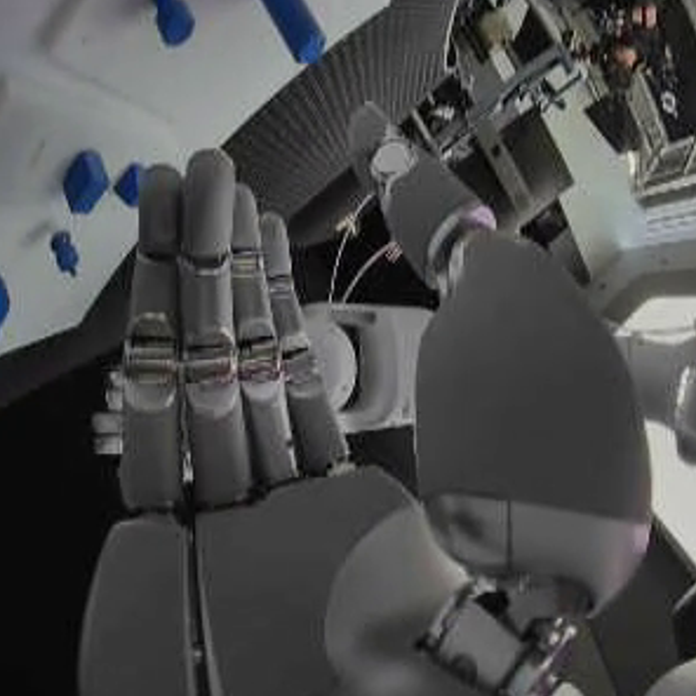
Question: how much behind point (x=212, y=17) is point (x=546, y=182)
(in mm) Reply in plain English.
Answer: I'd say 868 mm.

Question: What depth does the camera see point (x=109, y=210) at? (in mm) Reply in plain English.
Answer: 171 mm or so.

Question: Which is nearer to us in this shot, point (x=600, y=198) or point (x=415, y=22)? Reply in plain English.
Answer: Looks like point (x=415, y=22).

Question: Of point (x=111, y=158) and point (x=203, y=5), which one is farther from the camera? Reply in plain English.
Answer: It would be point (x=111, y=158).

